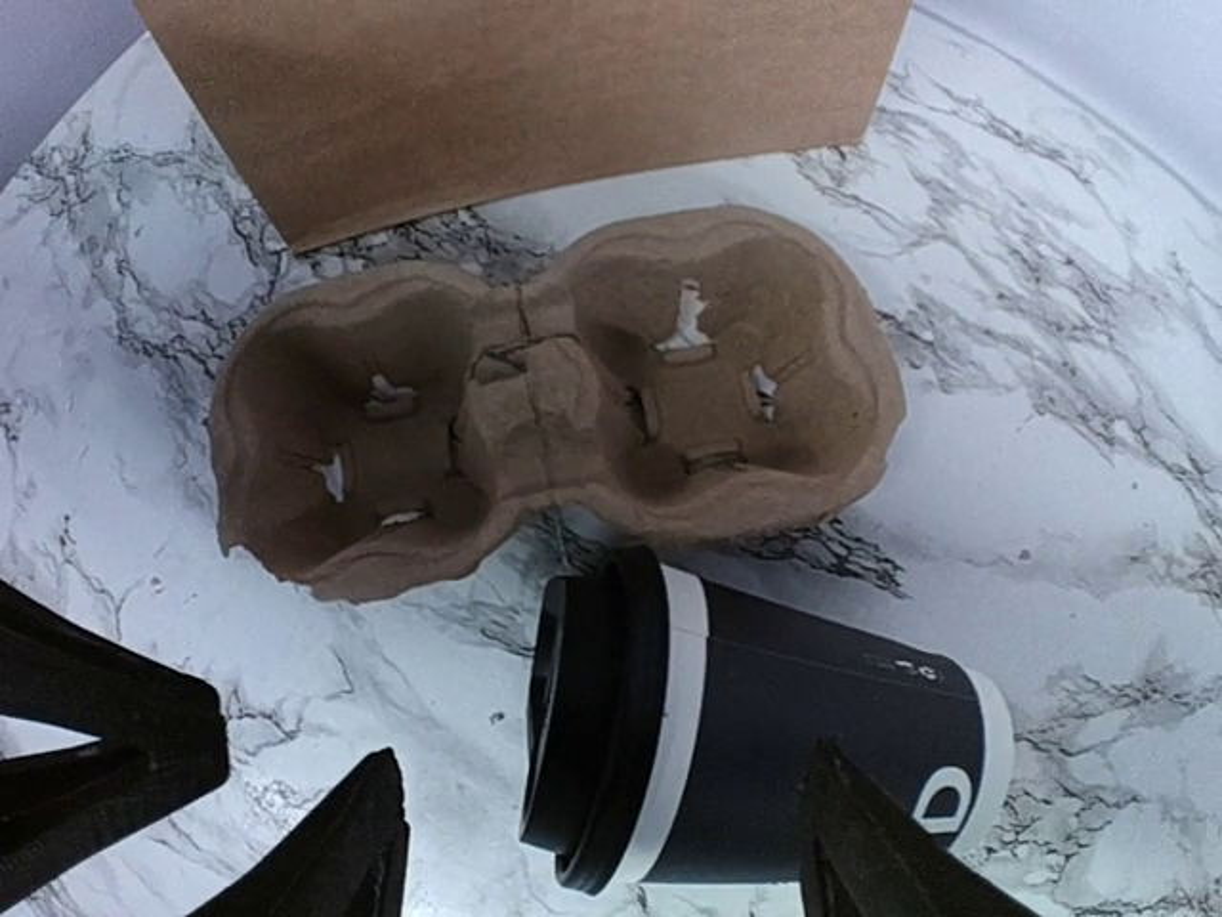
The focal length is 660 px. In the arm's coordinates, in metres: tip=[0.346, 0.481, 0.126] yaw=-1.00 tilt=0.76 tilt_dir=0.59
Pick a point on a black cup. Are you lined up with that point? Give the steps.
Black cup: pixel (684, 692)
Spot straight below the gripper: (603, 759)
Error right in the image ~ 0.016 m
Error up in the image ~ 0.014 m
Image right, in the arm's axes = (cos(yaw), sin(yaw)) = (cos(-1.00), sin(-1.00)) = (0.540, -0.841)
Image up, in the arm's axes = (-sin(yaw), cos(yaw)) = (0.841, 0.540)
Move = error right * image right + error up * image up = 0.016 * (0.540, -0.841) + 0.014 * (0.841, 0.540) = (0.020, -0.006) m
Target = tip + move = (0.346, 0.481) + (0.020, -0.006) = (0.366, 0.475) m
Distance to move = sqrt(0.020**2 + (-0.006)**2) = 0.021 m
Lined up (within 0.02 m)? 0.021 >= 0.02, so no
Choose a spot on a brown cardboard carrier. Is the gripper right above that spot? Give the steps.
Brown cardboard carrier: pixel (690, 383)
Spot straight below the gripper: (603, 759)
Error right in the image ~ 0.031 m
Error up in the image ~ 0.115 m
Image right, in the arm's axes = (cos(yaw), sin(yaw)) = (cos(-1.00), sin(-1.00)) = (0.540, -0.841)
Image up, in the arm's axes = (-sin(yaw), cos(yaw)) = (0.841, 0.540)
Move = error right * image right + error up * image up = 0.031 * (0.540, -0.841) + 0.115 * (0.841, 0.540) = (0.113, 0.036) m
Target = tip + move = (0.346, 0.481) + (0.113, 0.036) = (0.459, 0.517) m
Distance to move = sqrt(0.113**2 + 0.036**2) = 0.119 m
Lined up (within 0.02 m)? 0.119 >= 0.02, so no
